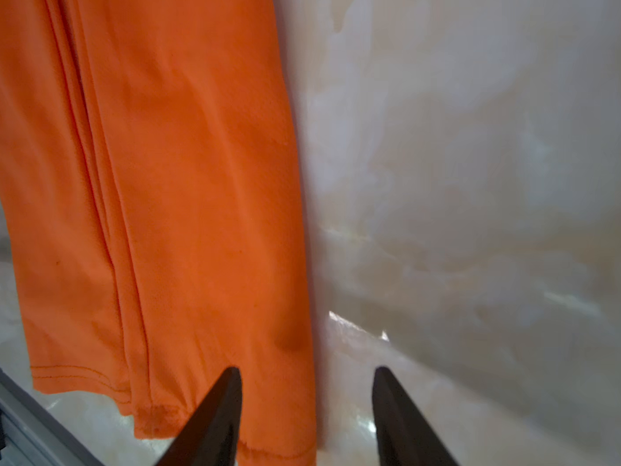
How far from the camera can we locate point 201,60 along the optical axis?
0.11 meters

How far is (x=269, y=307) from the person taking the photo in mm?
117

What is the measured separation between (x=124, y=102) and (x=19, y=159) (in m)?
0.11

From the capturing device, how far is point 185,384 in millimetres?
153

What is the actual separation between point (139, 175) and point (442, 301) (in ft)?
0.44

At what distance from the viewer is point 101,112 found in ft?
0.44

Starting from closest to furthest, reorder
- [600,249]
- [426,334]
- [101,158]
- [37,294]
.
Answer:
[600,249]
[426,334]
[101,158]
[37,294]

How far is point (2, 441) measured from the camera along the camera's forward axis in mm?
315

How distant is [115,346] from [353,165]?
0.553 ft

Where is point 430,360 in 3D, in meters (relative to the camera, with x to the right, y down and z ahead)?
(0.043, 0.042, 0.108)

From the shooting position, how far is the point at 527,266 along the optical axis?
0.293 ft

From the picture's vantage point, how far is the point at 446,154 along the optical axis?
9.1 centimetres

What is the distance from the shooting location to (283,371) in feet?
0.40

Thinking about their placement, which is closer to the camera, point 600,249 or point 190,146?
point 600,249

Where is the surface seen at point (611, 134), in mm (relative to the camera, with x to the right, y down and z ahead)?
(77, -23, 75)

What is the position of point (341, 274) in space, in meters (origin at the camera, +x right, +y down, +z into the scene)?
(0.012, 0.015, 0.115)

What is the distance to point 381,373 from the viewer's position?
9.1 cm

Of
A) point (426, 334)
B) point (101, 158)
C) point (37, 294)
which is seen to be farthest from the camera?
point (37, 294)

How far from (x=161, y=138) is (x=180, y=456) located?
4.23 inches

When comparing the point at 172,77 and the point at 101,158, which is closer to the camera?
the point at 172,77

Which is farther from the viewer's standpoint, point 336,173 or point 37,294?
point 37,294

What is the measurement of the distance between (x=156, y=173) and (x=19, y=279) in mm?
158

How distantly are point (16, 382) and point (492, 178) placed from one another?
1.278 ft
